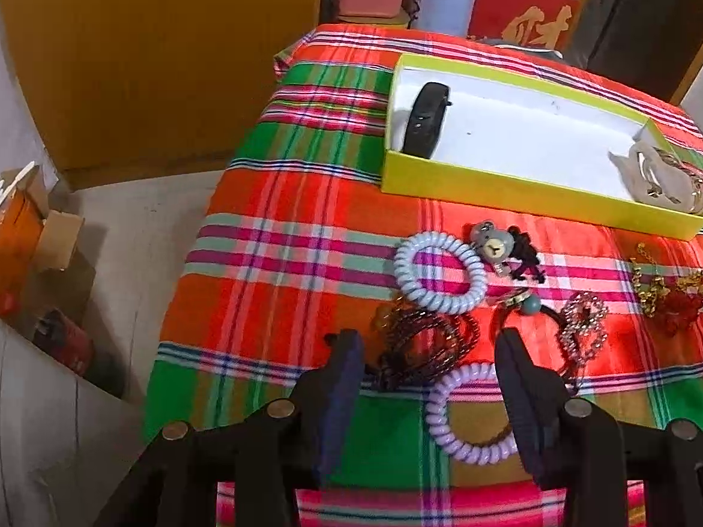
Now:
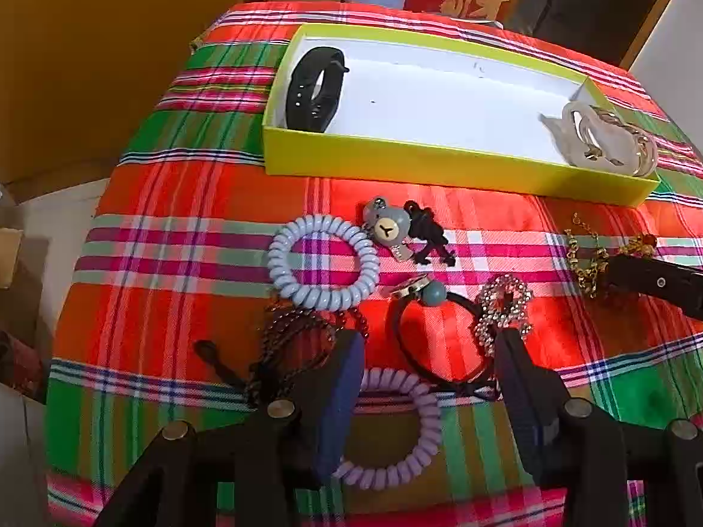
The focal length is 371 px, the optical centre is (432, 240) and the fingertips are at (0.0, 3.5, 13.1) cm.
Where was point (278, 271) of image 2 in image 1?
[406, 278]
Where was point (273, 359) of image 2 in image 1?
[401, 352]
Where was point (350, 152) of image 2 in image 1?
[457, 179]
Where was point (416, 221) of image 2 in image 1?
[517, 243]
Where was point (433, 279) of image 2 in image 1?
[532, 293]
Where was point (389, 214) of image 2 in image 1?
[497, 236]
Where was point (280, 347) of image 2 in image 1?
[405, 342]
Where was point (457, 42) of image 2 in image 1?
[534, 80]
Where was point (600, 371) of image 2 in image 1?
[656, 378]
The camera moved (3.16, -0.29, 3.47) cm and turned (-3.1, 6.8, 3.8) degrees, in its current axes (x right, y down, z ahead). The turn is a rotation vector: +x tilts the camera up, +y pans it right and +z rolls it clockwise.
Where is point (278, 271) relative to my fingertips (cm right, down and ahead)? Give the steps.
Same point in image 1: (406, 278)
Lens distortion: too large to triangulate
Estimated depth ≈ 14.8 cm
Right of the camera ≈ -6.6 cm
Down from the camera ≈ 1.3 cm
From the fingertips = (right, down, depth) − fingertips = (-6.6, 1.3, 14.8) − (0.0, 3.5, 13.1) = (-6.6, -2.2, 1.7) cm
Would closing now pinch that exact spot? no
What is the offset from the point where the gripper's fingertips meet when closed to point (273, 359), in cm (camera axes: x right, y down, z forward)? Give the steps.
Same point in image 1: (401, 352)
Lens distortion: too large to triangulate
Estimated depth ≈ 13.5 cm
Right of the camera ≈ -6.5 cm
Down from the camera ≈ 4.9 cm
From the fingertips = (right, down, depth) − fingertips = (-6.5, 4.9, 13.5) − (0.0, 3.5, 13.1) = (-6.5, 1.4, 0.4) cm
Would closing now pinch that exact spot? no
